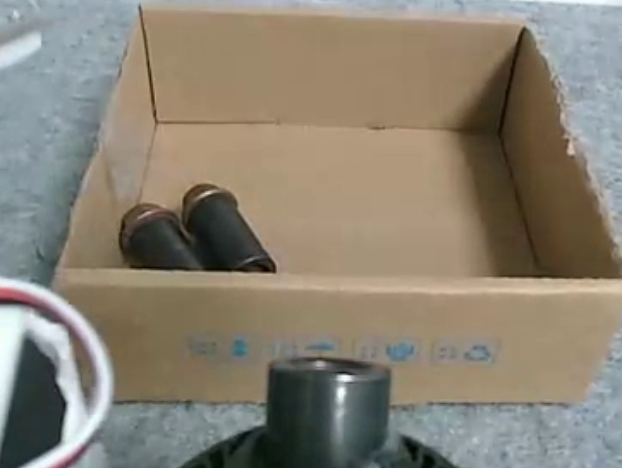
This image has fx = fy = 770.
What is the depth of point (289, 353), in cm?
21.4
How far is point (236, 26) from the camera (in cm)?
29.5
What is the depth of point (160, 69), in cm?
30.6
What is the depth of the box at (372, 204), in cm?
22.3
